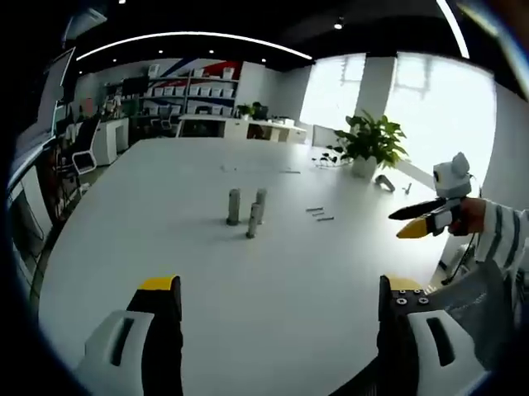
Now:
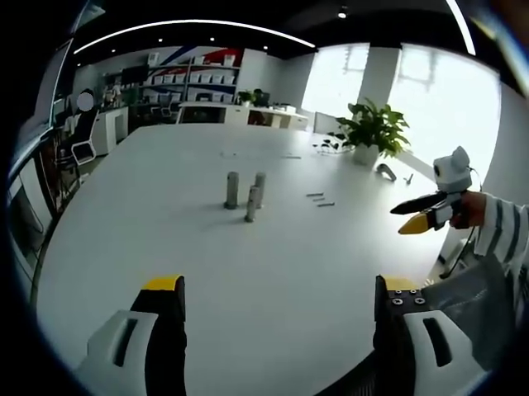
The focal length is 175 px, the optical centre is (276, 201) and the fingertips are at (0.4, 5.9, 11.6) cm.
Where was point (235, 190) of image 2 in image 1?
[236, 206]
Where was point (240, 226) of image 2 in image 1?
[241, 242]
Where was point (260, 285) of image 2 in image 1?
[261, 298]
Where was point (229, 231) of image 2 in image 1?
[230, 246]
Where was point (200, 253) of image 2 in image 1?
[201, 267]
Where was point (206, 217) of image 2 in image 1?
[207, 232]
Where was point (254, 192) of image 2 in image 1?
[256, 209]
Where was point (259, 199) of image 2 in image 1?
[260, 215]
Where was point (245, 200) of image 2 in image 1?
[247, 216]
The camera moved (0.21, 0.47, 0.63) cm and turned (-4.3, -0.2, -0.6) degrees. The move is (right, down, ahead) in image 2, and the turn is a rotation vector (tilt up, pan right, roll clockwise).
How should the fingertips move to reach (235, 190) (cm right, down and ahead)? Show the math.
In image 1: (236, 206)
Lens distortion: small
With the camera's turn undone = (236, 206) rotated by (4.3, 0.2, 0.6) degrees = (237, 192)
Shift in x = 237 - 235 = 2 px, too small to triangulate
Depth ~ 29.4 cm
Right of the camera ~ -7.2 cm
Down from the camera ~ -1.9 cm
From the fingertips = (right, down, depth) - fingertips = (-7.2, -1.9, 29.4) - (0.4, 5.9, 11.6) = (-7.6, -7.8, 17.8) cm
If I closed now, would that point be between the fingertips? no
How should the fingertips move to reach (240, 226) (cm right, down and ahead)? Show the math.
In image 1: (241, 242)
Lens distortion: small
With the camera's turn undone = (241, 242) rotated by (4.3, 0.2, 0.6) degrees = (242, 228)
Shift in x = 242 - 240 = 2 px, too small to triangulate
Depth ~ 27.5 cm
Right of the camera ~ -5.9 cm
Down from the camera ~ 4.0 cm
From the fingertips = (right, down, depth) - fingertips = (-5.9, 4.0, 27.5) - (0.4, 5.9, 11.6) = (-6.3, -1.9, 15.9) cm
If I closed now, would that point be between the fingertips? no
